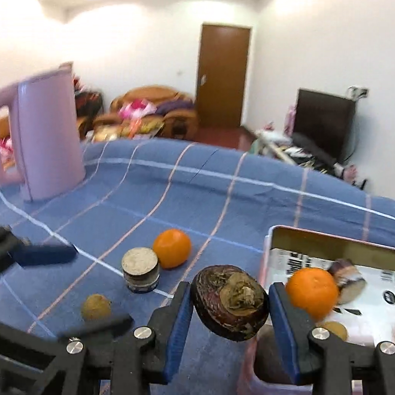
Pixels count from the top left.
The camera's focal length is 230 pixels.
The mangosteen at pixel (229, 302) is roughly 4 centimetres across.
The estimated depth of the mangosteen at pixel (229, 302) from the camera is 10 centimetres.
